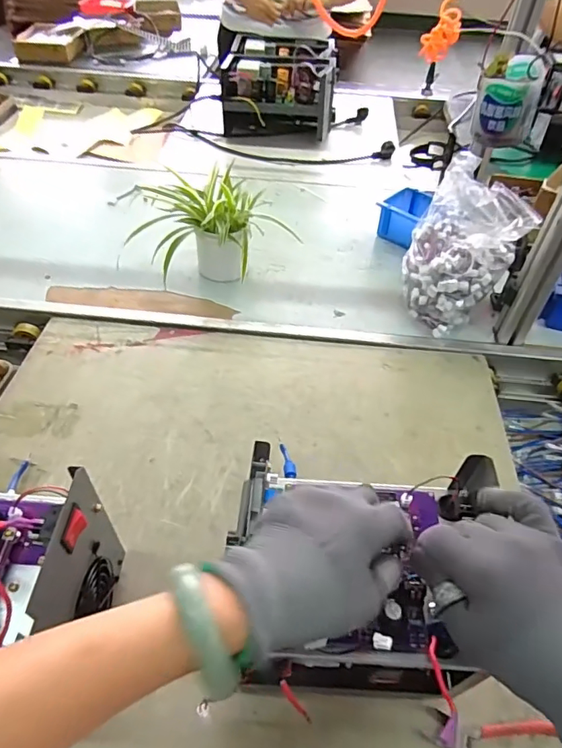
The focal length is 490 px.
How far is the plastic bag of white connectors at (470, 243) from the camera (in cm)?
77.0
